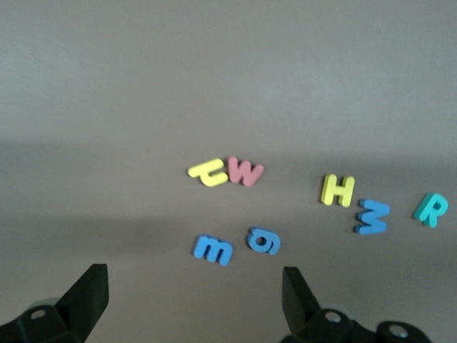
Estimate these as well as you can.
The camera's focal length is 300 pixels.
### Give the along-axis distance from the fingertip plane to the small blue letter at [210, 247].
[A] 24.3 cm [B] 13.4 cm [C] 43.9 cm
[B] 13.4 cm

### Give the along-axis distance from the fingertip plane to the blue foam letter at [270, 245].
[A] 14.3 cm [B] 25.6 cm
[A] 14.3 cm

### Sideways adjustment for the blue foam letter at [270, 245]?
[A] 6.9 cm to the left [B] 6.9 cm to the right
[B] 6.9 cm to the right

### By how much, and which way, is the small blue letter at [210, 247] off to the side of the gripper?
0.7 cm to the right

